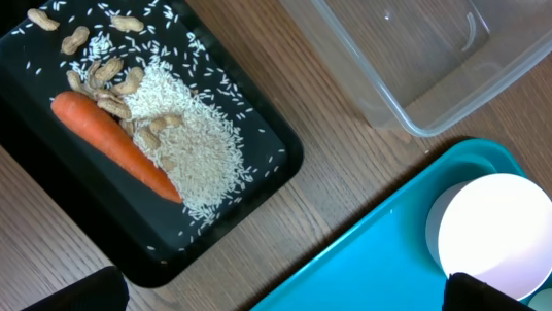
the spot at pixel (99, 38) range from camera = 30.9 centimetres.
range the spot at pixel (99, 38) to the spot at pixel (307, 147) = 21.5 centimetres.
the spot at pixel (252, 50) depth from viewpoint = 32.2 centimetres.
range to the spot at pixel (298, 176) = 32.7 centimetres.
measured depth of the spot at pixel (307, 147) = 32.7 centimetres.
